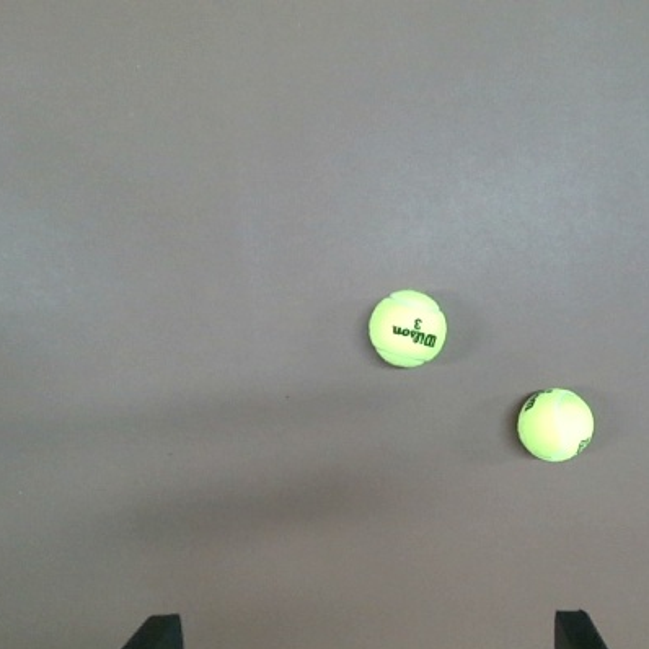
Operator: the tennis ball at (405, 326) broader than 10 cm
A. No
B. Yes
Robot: A.
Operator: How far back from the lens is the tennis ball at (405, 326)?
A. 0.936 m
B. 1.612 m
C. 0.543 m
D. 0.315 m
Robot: C.
